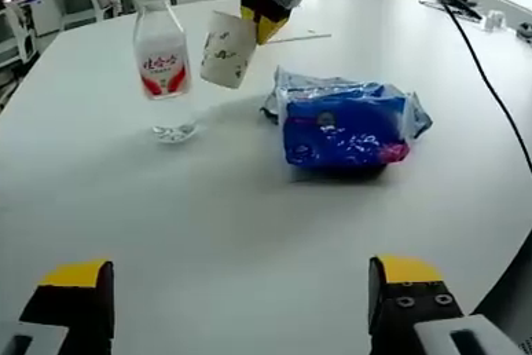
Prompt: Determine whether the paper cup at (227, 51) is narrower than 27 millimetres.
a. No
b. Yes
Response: a

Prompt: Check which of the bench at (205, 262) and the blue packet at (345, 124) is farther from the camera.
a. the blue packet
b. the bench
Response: a

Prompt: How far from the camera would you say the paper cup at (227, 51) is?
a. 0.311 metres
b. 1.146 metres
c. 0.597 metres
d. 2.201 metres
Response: a

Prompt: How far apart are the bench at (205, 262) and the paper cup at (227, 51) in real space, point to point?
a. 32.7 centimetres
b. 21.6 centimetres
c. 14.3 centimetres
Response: b

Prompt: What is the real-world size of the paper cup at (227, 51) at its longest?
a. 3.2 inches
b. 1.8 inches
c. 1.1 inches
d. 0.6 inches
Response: a

